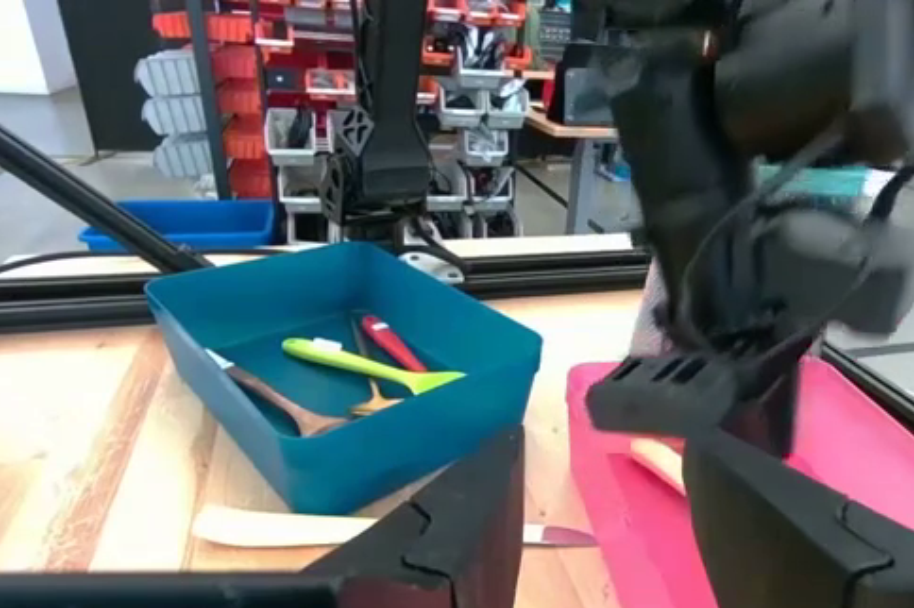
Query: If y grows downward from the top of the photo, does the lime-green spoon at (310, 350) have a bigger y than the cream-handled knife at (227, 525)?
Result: no
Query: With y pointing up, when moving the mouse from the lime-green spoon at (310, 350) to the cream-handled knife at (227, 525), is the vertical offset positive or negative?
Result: negative
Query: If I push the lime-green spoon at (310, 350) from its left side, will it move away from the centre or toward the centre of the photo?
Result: toward the centre
